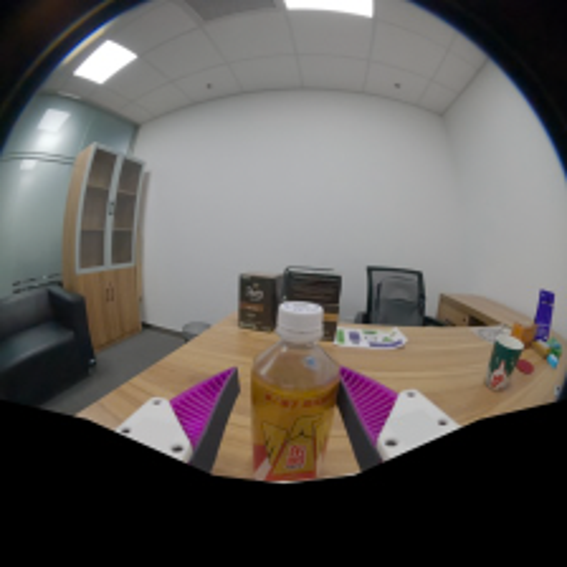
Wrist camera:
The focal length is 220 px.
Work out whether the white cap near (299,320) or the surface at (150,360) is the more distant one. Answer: the surface at (150,360)
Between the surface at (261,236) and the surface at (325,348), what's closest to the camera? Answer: the surface at (325,348)
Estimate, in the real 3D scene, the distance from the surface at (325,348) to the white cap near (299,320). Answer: approx. 39.3 centimetres
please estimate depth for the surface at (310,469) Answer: approx. 12.5 centimetres
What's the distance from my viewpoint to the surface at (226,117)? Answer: approx. 163.4 centimetres
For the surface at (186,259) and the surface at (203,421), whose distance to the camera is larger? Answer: the surface at (186,259)
